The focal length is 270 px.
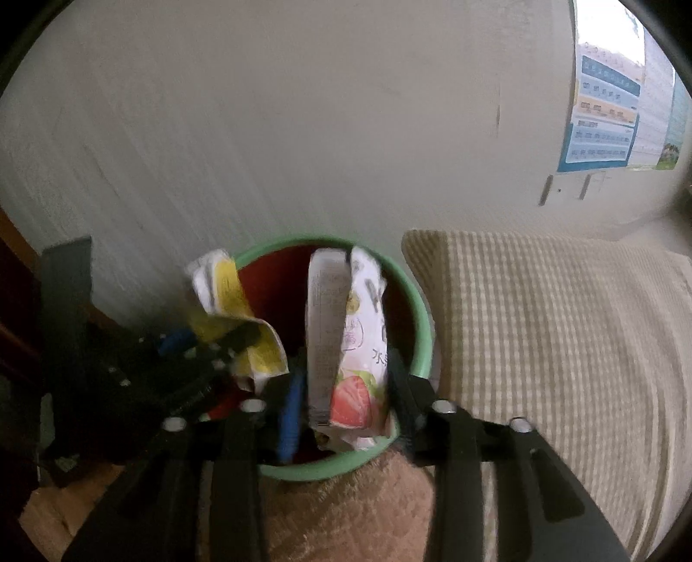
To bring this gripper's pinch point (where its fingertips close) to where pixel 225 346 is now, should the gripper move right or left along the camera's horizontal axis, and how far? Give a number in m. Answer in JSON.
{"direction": "left", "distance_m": 0.074}

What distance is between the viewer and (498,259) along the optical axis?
24.9 cm

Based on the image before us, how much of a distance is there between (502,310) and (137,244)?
20.84 inches

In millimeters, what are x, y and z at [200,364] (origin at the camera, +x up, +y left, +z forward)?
(-37, 74, 119)

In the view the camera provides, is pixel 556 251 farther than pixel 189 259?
No

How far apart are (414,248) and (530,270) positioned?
144 millimetres

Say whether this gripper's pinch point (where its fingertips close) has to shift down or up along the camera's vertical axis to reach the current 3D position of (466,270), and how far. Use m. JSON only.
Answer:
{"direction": "up", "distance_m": 0.057}

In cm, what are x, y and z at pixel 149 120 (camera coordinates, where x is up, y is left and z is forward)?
(21.3, 24.2, 21.0)

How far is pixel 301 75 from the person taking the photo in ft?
0.75

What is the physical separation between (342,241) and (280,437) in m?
0.23

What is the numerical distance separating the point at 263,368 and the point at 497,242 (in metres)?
0.27

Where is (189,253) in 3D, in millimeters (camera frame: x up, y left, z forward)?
(65, 269, 401)

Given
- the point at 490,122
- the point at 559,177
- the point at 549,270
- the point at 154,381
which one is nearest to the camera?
the point at 154,381

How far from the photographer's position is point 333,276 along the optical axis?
0.418 ft

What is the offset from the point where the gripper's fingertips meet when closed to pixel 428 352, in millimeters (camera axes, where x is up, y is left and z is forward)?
(-8, -61, 58)

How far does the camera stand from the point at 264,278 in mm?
313

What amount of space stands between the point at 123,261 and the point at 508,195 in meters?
0.75

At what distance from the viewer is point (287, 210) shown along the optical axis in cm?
38.5

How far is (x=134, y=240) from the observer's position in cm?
34.2

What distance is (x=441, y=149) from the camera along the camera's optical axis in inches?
13.42

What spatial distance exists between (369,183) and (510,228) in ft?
1.21

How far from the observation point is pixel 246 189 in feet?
1.11

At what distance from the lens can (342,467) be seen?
15.4 centimetres

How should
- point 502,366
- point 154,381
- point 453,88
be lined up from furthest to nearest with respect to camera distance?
point 453,88 → point 502,366 → point 154,381

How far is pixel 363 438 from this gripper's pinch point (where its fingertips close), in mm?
43

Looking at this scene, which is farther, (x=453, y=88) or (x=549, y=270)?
(x=453, y=88)
